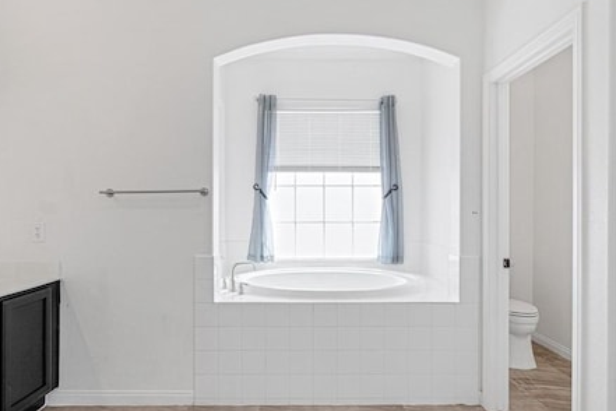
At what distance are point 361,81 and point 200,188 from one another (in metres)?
2.05

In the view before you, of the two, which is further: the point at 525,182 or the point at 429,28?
the point at 525,182

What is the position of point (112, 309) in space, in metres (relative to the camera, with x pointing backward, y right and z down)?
(-3.54, -1.16, 0.62)

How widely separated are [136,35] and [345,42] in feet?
4.12

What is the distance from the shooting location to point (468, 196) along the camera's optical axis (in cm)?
357

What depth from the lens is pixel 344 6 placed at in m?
3.60

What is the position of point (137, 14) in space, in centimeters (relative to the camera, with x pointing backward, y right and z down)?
(-358, -101, -113)

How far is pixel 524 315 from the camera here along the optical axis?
13.7 feet

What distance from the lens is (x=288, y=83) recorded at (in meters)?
5.01

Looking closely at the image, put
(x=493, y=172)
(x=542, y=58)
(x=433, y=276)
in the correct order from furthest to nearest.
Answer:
(x=433, y=276), (x=493, y=172), (x=542, y=58)

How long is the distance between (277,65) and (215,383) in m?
2.66

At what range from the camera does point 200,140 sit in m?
3.56

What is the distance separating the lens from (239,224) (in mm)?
4958

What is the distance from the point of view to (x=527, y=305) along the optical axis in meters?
4.33

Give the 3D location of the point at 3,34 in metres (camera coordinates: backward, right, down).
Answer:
(-3.56, -1.79, -1.01)

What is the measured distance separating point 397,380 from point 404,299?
48 centimetres

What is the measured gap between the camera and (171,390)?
11.6 ft

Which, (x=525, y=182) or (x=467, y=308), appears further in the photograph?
(x=525, y=182)

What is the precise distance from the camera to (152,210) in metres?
3.55

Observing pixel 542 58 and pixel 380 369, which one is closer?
pixel 542 58

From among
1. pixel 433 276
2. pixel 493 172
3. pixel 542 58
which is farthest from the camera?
pixel 433 276

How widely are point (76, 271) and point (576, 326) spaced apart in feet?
8.86

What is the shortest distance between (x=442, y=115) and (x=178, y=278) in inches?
84.3
